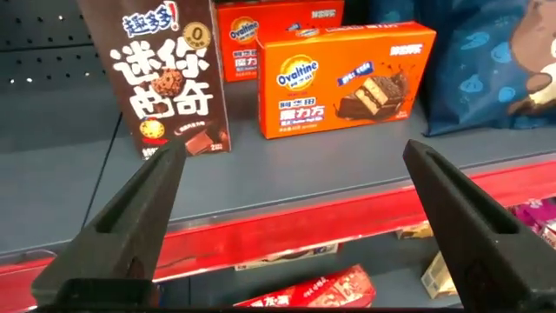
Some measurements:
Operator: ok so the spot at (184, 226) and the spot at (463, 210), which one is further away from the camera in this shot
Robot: The spot at (184, 226)
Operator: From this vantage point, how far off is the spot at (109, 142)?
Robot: Roughly 309 millimeters
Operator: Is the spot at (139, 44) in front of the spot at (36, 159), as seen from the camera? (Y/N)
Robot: Y
